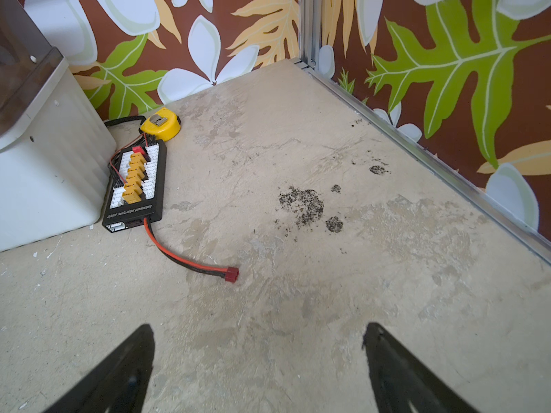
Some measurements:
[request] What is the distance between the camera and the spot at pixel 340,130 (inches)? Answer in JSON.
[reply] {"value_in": 13.8}
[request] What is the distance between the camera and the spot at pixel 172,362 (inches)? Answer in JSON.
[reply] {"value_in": 7.8}
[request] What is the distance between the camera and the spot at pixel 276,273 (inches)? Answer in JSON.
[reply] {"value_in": 9.3}
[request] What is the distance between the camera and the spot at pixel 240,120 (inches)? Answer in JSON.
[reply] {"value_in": 15.4}
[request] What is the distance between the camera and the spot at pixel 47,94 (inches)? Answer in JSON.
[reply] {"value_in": 9.0}
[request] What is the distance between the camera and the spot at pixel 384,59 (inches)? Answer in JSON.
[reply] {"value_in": 15.1}
